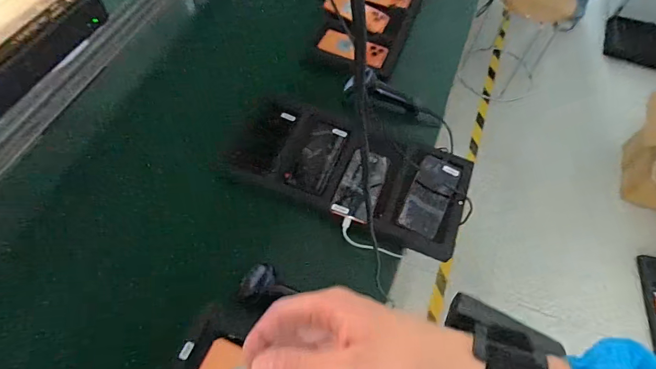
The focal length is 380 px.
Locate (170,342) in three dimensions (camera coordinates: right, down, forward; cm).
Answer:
(-20.6, 20.7, 49.3)

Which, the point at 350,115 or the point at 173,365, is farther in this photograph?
the point at 350,115

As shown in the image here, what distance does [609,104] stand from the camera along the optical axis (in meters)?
1.850

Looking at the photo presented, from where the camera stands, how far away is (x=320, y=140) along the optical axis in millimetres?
788

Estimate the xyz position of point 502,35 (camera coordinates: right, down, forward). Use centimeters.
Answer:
(94.0, -80.5, 202.7)

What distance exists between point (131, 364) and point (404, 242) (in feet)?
1.513

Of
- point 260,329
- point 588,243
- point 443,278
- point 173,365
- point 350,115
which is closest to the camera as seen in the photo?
point 260,329

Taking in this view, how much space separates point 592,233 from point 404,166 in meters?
1.295

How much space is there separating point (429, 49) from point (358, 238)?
531 mm

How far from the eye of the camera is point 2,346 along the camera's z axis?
1.557 ft

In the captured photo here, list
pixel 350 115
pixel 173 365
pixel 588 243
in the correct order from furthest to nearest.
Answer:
1. pixel 588 243
2. pixel 350 115
3. pixel 173 365

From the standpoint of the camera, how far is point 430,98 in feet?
2.774

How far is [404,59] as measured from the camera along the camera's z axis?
90.3 cm

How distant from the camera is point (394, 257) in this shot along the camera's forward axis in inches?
26.93

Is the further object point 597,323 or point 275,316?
point 597,323

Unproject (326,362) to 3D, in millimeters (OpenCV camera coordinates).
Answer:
(-1, 97, 205)

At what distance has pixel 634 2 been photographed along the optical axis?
2076mm

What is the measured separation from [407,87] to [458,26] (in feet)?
0.952

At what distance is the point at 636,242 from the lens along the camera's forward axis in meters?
1.520

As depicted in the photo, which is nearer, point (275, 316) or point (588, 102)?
point (275, 316)

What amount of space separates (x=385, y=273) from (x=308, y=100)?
1.341ft

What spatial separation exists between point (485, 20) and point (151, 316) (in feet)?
6.537

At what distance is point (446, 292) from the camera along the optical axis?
1.412 meters
